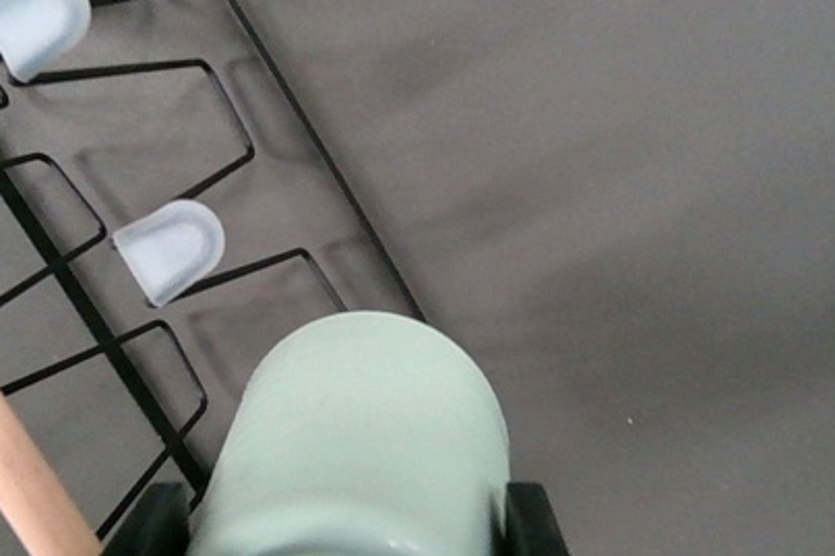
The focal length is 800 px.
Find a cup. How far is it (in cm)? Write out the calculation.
Location: (346, 495)
Edge pixels: (199, 523), (498, 536)
Size in pixels = √((498 − 199)² + (536 − 523)²) = 299 px
Actual size ≈ 5.2 cm
Distance from the camera = focal length × actual size ÷ size in pixels = 800 × 5.2 ÷ 299 = 13.9 cm
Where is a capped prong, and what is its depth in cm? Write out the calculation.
Location: (166, 251)
Edge pixels: (130, 274), (219, 221)
Size in pixels = √((219 − 130)² + (274 − 221)²) = 104 px
Actual size ≈ 2.5 cm
Distance from the camera = focal length × actual size ÷ size in pixels = 800 × 2.5 ÷ 104 = 19.2 cm
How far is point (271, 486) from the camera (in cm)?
13.4
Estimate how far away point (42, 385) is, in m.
0.374
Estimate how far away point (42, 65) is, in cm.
18.7
